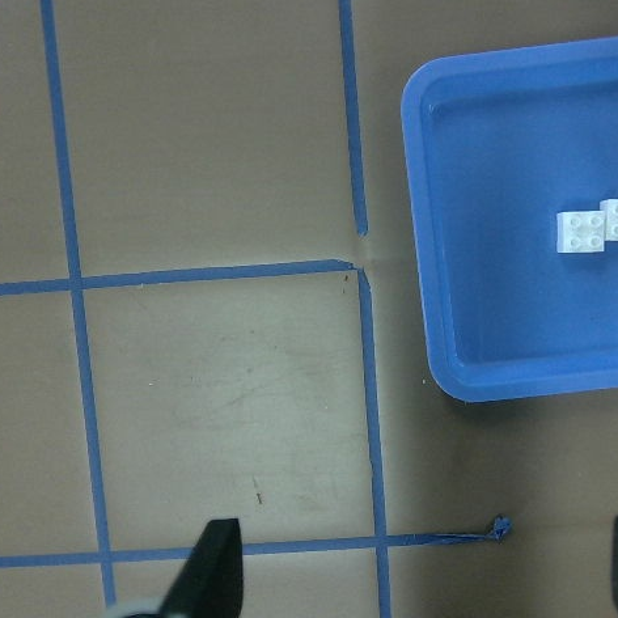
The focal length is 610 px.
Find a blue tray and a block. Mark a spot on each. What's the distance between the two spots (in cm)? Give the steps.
Blue tray: at (524, 136), depth ≈ 49.0 cm
Block: at (579, 228), depth ≈ 47.6 cm
Gap across the image ≈ 8.6 cm
Depth gap = 49.0 − 47.6 = 1.4 cm
Distance = √(gap across the image² + depth gap²) = √(8.6² + 1.4²) = 8.7 cm
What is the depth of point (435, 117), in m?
0.49
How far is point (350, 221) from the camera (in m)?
0.50
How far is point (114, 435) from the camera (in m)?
0.52
